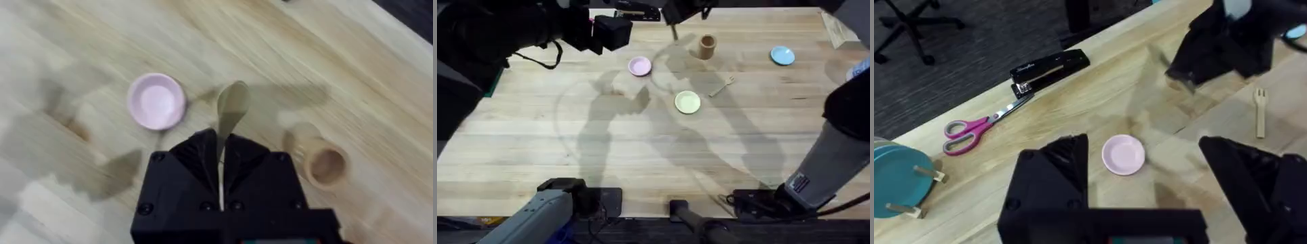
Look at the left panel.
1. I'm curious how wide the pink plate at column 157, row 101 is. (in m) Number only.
0.082
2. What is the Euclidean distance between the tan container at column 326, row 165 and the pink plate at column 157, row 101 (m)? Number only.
0.246
